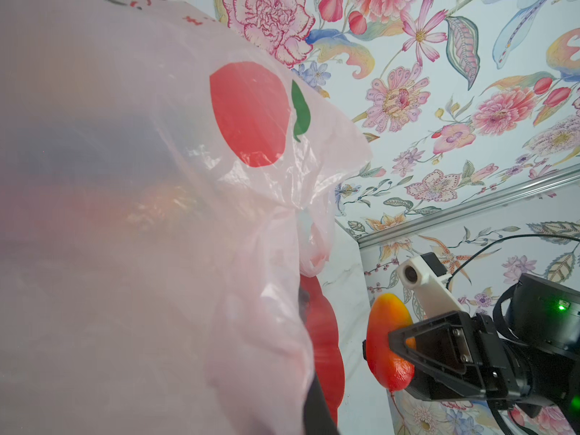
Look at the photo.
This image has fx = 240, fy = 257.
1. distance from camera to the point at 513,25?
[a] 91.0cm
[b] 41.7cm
[b]
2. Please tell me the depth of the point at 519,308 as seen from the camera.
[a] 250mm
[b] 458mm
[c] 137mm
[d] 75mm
[a]
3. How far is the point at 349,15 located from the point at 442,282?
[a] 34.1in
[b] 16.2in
[b]
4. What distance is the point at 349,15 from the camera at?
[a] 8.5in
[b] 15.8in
[b]
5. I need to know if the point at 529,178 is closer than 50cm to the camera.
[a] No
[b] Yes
[a]
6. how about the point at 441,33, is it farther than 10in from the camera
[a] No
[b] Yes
[b]
